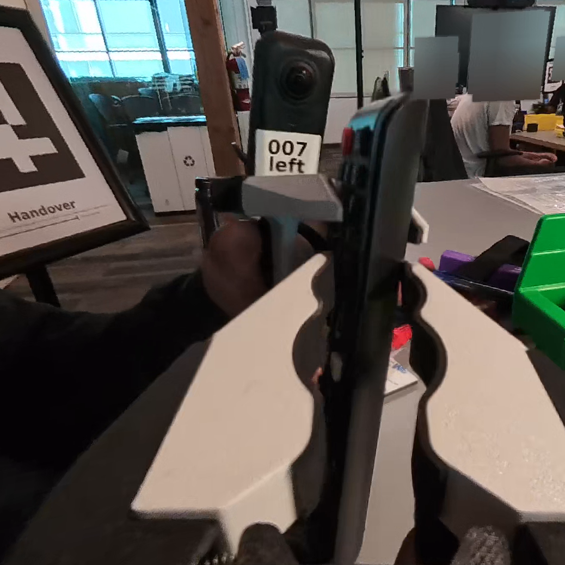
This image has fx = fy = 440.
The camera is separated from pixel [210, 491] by 0.069 m.
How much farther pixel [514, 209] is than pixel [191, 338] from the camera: 0.307 m.
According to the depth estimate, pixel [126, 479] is 0.073 m from the camera.
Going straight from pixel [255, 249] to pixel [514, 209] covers 0.542 m.
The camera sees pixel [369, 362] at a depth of 0.134 m.
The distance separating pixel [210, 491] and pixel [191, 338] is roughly 0.247 m.
